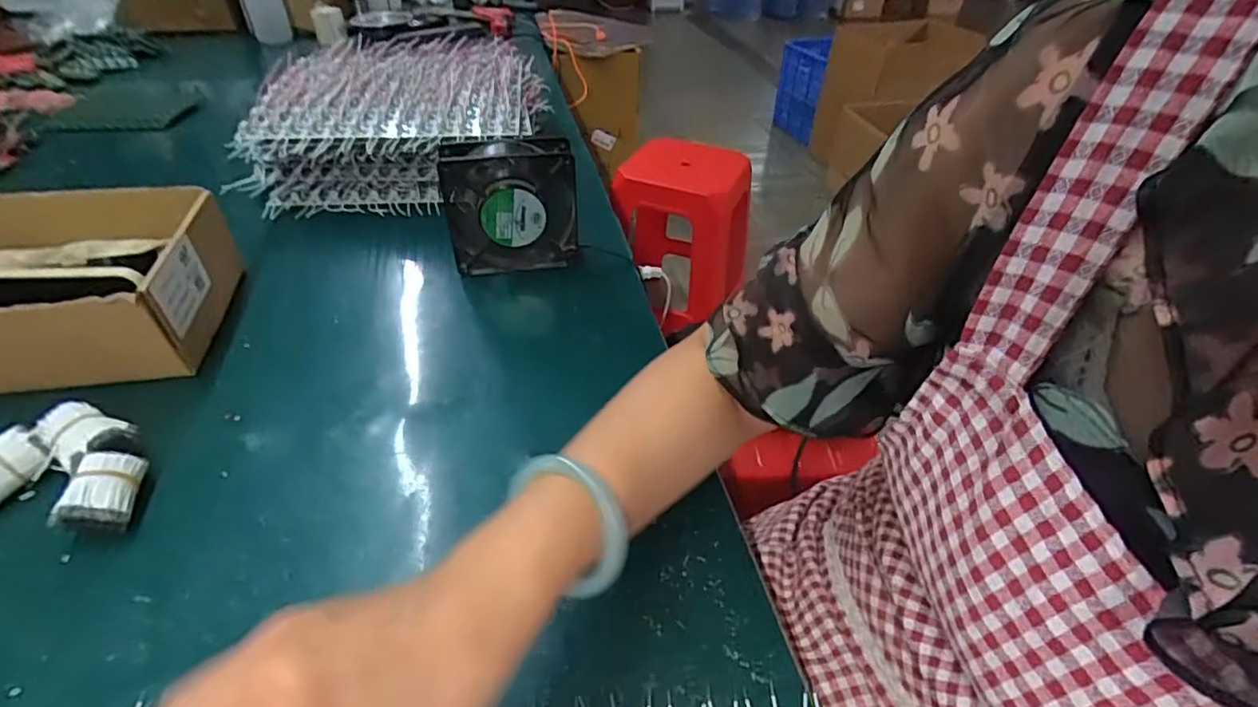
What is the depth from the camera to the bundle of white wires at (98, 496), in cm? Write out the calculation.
Edge pixels: (49, 523), (147, 460)
Physical size across the view ≈ 7.4 cm
Apparent size = √((147 − 49)² + (523 − 460)²) = 117 px
Focal length ≈ 590 px
Depth = focal length × physical size / apparent size = 590 × 7.4 / 117 = 37.3 cm
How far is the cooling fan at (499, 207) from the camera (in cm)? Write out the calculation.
Edge pixels: (442, 204), (577, 204)
Physical size across the view ≈ 13.0 cm
Apparent size = 577 − 442 = 135 px
Depth = focal length × physical size / apparent size = 590 × 13.0 / 135 = 56.8 cm
